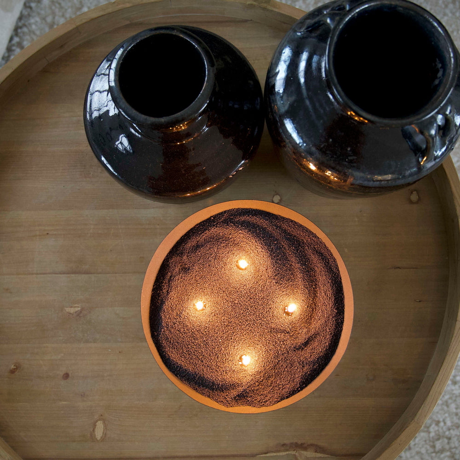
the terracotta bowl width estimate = 0.20 metres.
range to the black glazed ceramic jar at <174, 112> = 0.45 metres.
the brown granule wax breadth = 0.19 metres.
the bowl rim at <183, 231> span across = 0.21 metres.
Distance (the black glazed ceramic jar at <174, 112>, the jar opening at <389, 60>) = 0.18 metres.
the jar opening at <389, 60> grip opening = 0.09 metres.
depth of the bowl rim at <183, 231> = 0.52 metres.
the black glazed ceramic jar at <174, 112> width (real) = 0.14 metres.
